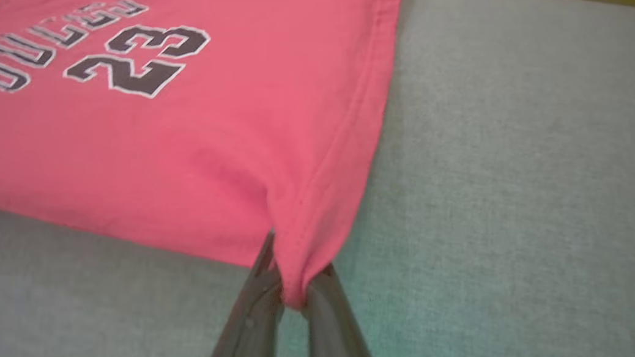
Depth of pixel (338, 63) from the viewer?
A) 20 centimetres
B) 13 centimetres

A

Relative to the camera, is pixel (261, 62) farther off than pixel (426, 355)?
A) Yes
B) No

A

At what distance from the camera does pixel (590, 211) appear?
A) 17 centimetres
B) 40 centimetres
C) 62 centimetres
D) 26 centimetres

A

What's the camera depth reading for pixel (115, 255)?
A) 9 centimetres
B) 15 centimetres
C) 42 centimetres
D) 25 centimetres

B

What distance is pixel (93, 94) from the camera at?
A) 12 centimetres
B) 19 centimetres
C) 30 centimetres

B

